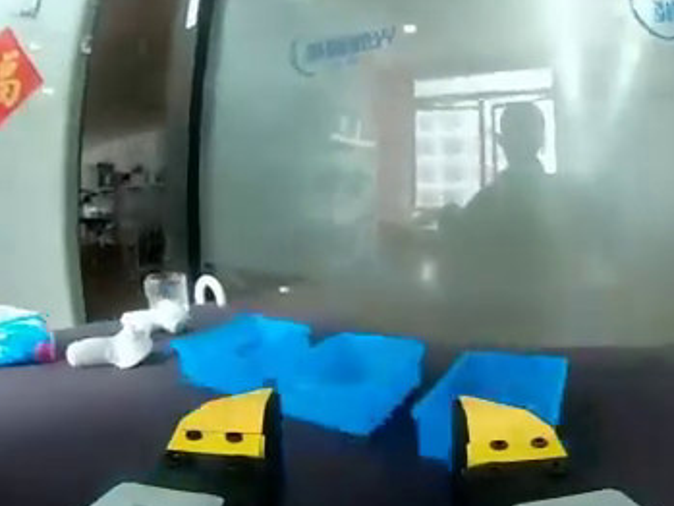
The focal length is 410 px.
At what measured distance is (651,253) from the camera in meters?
0.47

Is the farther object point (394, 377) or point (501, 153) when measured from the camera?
point (501, 153)

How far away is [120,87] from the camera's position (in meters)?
1.27

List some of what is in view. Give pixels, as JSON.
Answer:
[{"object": "bins", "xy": [350, 375]}]

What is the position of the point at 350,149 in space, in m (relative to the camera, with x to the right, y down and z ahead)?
(0.023, -0.186, 0.725)

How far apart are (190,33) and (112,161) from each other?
0.68 meters

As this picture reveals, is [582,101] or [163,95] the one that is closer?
[582,101]

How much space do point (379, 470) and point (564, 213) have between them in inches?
17.66

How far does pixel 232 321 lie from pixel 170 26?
3.297ft

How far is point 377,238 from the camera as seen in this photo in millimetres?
719

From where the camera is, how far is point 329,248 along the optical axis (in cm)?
77.9

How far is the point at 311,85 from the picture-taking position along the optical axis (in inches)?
29.67

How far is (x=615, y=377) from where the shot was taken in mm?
417

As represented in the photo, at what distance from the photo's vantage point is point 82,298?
1565 millimetres

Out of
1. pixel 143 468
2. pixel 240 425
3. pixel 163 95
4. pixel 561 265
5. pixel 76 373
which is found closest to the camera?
pixel 240 425

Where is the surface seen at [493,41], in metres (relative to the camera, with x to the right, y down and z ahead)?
(0.246, -0.334, 0.556)

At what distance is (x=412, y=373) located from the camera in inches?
17.62

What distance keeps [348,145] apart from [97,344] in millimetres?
539
